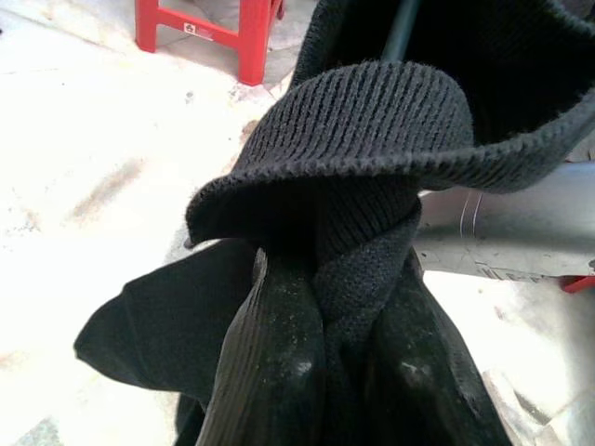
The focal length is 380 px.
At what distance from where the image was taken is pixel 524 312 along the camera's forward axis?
3.198 feet

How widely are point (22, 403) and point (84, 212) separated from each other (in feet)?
1.16

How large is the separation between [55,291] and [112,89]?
0.48 meters

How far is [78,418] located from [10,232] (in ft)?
1.21

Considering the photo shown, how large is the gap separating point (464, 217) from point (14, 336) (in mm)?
762

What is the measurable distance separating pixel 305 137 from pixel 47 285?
31.93 inches

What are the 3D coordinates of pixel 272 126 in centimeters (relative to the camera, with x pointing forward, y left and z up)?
(6.6, 0.5, 1.7)

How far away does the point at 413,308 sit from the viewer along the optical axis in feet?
0.20

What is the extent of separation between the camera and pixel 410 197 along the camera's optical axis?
0.06 metres

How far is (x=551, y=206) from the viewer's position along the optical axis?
0.853ft

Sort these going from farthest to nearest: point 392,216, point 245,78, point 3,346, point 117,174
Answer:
point 245,78
point 117,174
point 3,346
point 392,216

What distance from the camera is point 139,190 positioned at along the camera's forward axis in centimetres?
81.8

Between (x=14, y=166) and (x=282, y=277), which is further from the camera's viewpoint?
(x=14, y=166)

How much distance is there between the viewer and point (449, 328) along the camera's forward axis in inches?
2.36

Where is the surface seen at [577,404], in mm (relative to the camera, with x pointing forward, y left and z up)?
(917, -681, -449)

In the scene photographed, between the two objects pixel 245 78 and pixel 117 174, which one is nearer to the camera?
pixel 117 174

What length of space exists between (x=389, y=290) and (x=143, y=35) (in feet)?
3.44

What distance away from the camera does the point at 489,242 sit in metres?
0.30

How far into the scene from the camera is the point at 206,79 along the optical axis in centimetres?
97.3

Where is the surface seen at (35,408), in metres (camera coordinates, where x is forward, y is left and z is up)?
(0.638, 0.451, -0.319)

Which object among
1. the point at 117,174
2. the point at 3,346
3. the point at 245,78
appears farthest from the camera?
the point at 245,78

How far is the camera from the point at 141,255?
0.77 meters

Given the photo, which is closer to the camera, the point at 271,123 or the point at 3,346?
the point at 271,123
